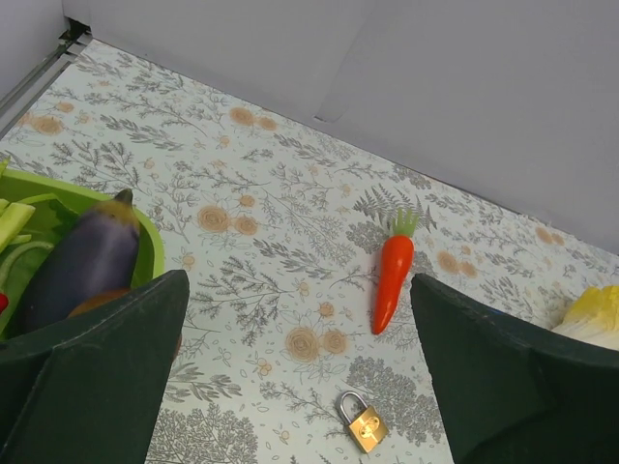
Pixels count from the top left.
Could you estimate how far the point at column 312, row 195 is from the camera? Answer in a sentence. Relative to the camera, the point at column 312, row 195 sits at a depth of 55.0 centimetres.
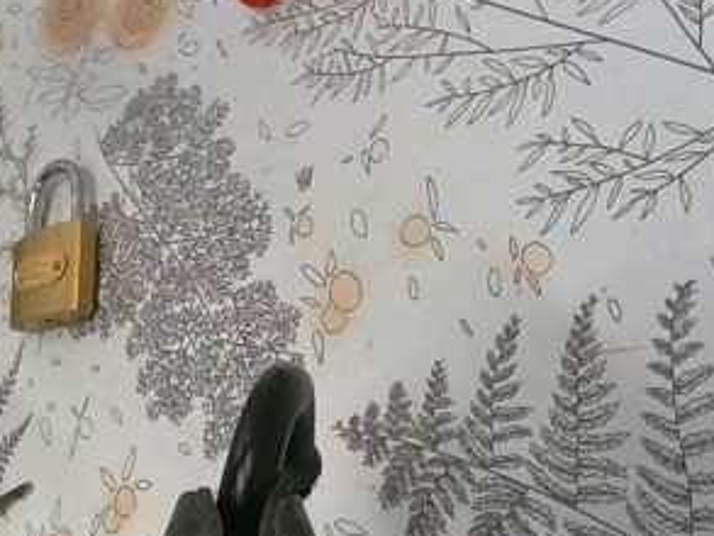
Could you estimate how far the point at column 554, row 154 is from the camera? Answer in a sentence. Relative to the camera, the point at column 554, row 154 sits at a depth of 22.5 centimetres.
